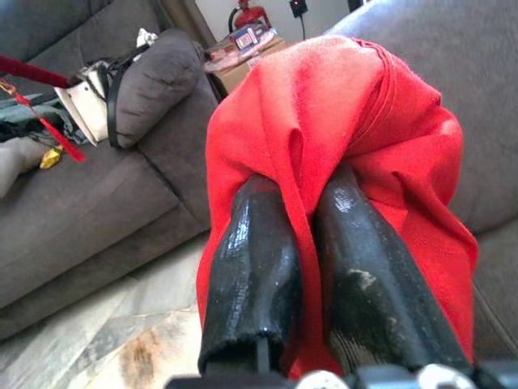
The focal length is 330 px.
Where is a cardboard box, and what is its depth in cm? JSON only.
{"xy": [232, 76], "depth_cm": 90.9}
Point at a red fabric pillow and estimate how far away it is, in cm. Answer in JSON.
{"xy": [326, 100], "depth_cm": 7.5}
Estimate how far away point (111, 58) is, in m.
1.01
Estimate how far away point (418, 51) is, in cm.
25.3
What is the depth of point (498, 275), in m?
0.20
